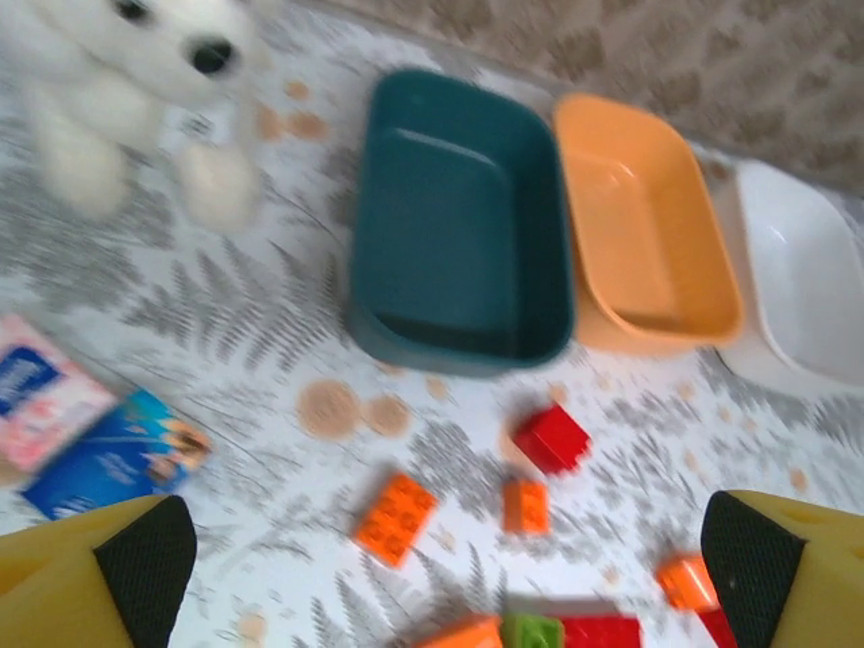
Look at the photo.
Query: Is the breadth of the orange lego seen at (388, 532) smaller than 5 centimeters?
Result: Yes.
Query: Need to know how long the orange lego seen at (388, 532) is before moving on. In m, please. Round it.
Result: Somewhere around 0.05 meters.
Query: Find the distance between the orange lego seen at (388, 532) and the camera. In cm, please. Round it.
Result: I'd estimate 31 centimeters.
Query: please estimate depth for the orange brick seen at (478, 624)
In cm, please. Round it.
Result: Around 30 centimeters.
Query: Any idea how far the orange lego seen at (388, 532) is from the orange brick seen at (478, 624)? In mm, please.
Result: About 74 millimeters apart.
